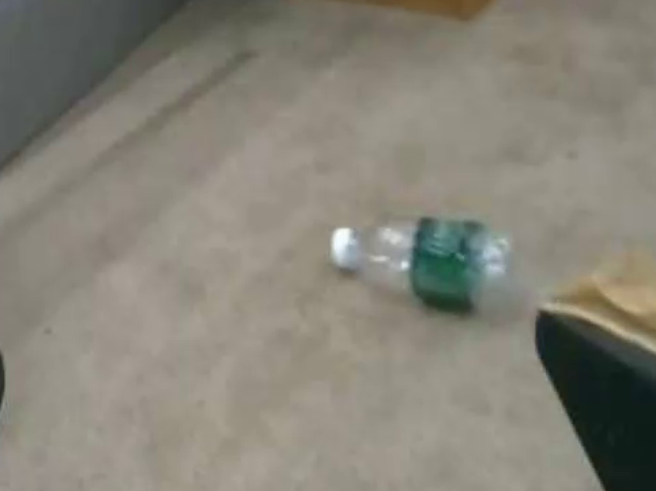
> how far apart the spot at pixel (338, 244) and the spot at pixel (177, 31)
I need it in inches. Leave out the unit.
27.4
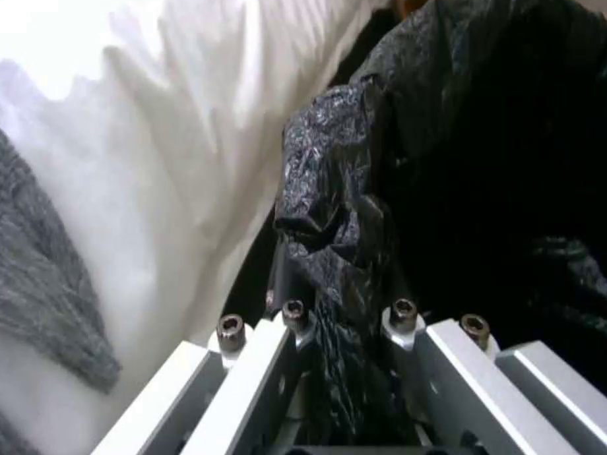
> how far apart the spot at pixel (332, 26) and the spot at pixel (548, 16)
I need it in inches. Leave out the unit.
20.3
